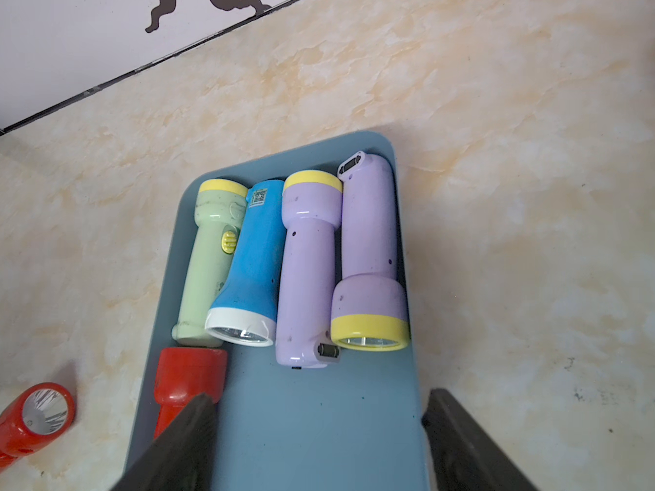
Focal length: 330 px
* **the lilac flashlight @ (307, 349) forward offset from the fingertips along the tool axis (metres):** 0.080
* **three-part end effector move to the red flashlight @ (37, 418) (metres; positive means left and up and forward):** [0.234, -0.162, 0.111]
* **the blue flashlight @ (242, 314) sideways correction (metres; positive means left):** 0.052
* **side shift to align with the lilac flashlight @ (307, 349) (metres; positive means left):** 0.009
